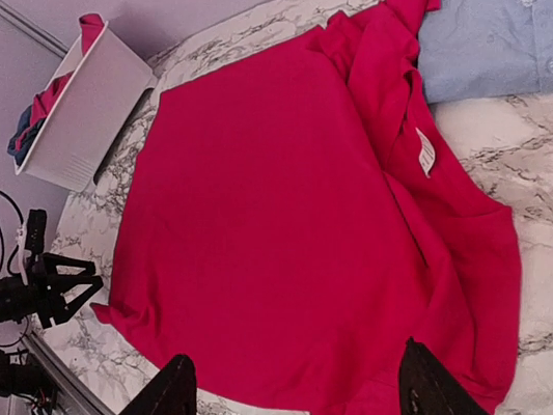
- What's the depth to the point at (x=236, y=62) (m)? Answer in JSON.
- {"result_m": 0.536}
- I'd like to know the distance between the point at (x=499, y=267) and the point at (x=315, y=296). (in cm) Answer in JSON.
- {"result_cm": 15.8}
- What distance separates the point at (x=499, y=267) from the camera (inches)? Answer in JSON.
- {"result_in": 8.9}
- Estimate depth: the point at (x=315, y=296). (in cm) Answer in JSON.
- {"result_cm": 31.2}
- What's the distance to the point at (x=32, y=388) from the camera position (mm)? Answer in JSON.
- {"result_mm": 534}
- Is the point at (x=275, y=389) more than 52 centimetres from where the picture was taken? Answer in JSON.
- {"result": false}
